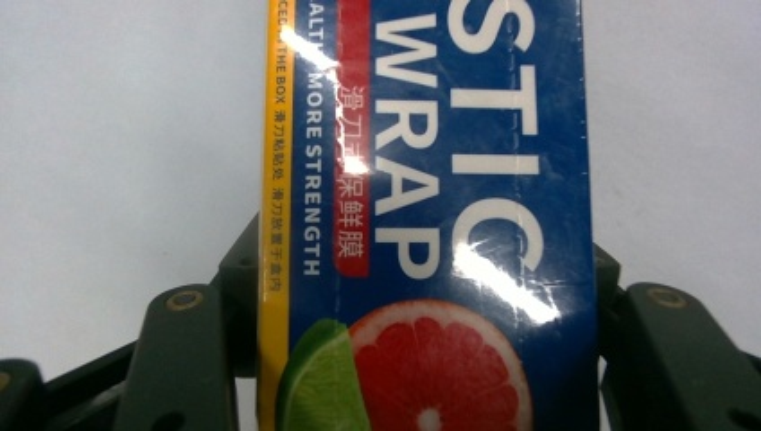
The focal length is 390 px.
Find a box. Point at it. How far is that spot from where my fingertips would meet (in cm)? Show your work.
Where the fingertips would meet: at (410, 237), depth ≈ 11.2 cm
Box: at (431, 223), depth ≈ 5.9 cm
Forward = object depth - fingertip depth = 5.9 - 11.2 = -5.3 cm
Right of the fingertips ≈ -0.1 cm
Down from the fingertips ≈ -0.5 cm
Distance = √(forward² + right² + down²) = √((-5.3)² + (-0.1)² + (-0.5)²) = 5.3 cm
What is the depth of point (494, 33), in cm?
6.1
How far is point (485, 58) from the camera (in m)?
0.060
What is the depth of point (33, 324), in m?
0.116
